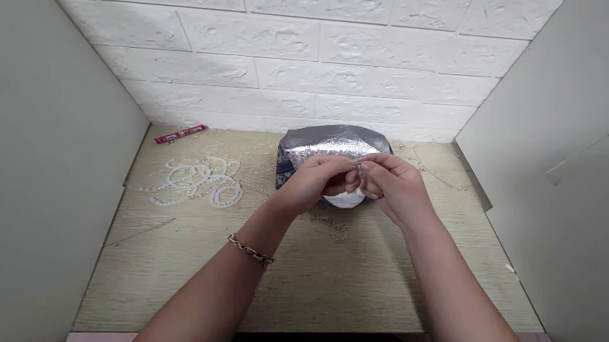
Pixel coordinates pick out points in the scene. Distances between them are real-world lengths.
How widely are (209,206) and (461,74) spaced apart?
491 millimetres

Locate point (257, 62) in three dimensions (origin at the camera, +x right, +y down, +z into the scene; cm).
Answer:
(-7.8, -23.6, 36.9)

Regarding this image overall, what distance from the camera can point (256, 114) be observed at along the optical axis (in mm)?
483

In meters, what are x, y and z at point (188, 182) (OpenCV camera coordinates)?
(-0.186, 0.022, 0.419)

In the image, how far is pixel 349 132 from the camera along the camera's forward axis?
18.23 inches

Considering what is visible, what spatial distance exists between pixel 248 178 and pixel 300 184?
0.212m

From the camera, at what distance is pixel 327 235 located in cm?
34.7

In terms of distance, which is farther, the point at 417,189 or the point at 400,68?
the point at 400,68

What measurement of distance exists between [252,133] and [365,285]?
407mm

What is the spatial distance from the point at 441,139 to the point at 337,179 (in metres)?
0.366

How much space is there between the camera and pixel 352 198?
33.5cm

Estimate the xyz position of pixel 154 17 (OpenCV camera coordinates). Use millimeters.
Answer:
(-208, -284, 319)

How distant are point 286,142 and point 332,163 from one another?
0.848 feet

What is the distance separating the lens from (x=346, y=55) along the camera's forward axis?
334mm

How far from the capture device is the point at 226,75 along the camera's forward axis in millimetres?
394

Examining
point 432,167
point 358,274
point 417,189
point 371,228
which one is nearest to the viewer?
point 417,189

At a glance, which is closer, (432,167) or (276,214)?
(276,214)

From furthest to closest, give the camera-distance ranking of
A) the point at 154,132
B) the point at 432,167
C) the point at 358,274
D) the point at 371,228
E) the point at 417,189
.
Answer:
the point at 154,132, the point at 432,167, the point at 371,228, the point at 358,274, the point at 417,189

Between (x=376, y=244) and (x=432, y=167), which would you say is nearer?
(x=376, y=244)

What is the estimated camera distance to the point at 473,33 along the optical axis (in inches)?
10.78

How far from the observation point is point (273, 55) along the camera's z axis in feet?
1.147

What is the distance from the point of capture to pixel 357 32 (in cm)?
29.9

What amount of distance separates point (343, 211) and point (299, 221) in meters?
0.067
